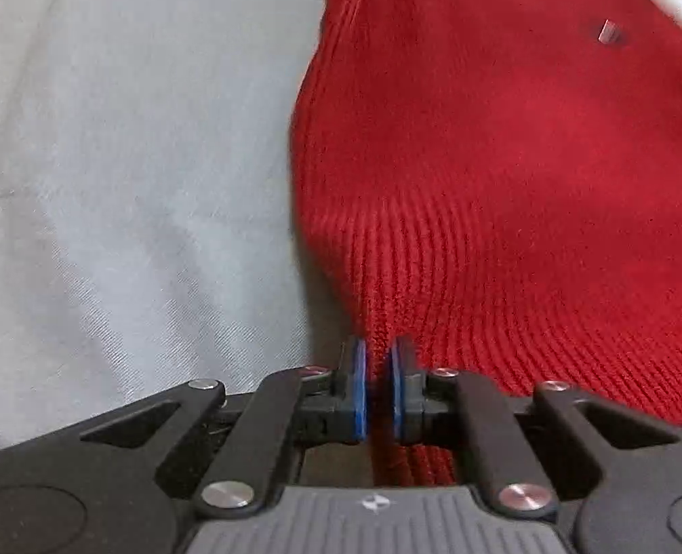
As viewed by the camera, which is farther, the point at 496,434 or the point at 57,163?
the point at 57,163

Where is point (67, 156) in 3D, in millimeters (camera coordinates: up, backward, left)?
(73, -289, 177)

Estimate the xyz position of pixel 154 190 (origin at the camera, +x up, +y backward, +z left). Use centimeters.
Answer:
(5.1, -29.7, 11.5)

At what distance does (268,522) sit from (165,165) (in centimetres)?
28.4

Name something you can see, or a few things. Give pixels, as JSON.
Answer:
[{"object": "red sweater", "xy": [516, 153]}]

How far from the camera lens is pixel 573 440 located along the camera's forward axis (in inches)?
3.06

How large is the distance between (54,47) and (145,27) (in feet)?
0.245

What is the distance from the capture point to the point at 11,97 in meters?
0.294

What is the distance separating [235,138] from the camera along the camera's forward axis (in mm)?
323

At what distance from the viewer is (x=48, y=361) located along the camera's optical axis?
24.4cm

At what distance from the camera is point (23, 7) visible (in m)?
0.325

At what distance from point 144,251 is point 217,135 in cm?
9.4

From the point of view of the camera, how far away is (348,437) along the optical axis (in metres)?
0.106

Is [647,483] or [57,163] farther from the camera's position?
[57,163]

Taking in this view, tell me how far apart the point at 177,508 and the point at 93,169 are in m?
0.282

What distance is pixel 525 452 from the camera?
0.075m

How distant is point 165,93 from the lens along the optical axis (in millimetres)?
325

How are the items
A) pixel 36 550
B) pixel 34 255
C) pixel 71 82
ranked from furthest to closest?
1. pixel 71 82
2. pixel 34 255
3. pixel 36 550
